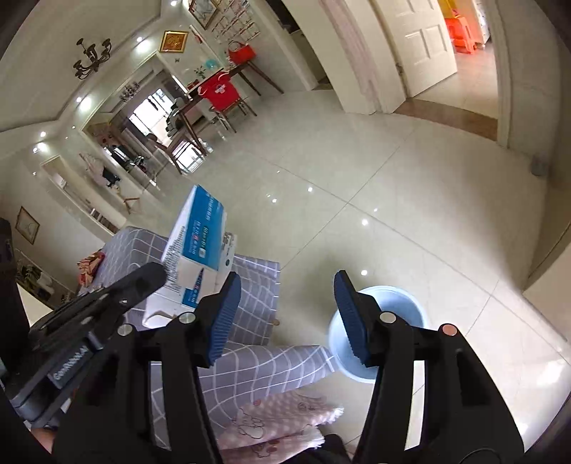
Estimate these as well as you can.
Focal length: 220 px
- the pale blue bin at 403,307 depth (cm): 49.6
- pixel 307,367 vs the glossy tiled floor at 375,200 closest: pixel 307,367
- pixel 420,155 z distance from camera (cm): 97.3
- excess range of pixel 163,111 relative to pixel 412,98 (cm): 282.4
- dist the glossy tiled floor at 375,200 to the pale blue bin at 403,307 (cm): 58.8
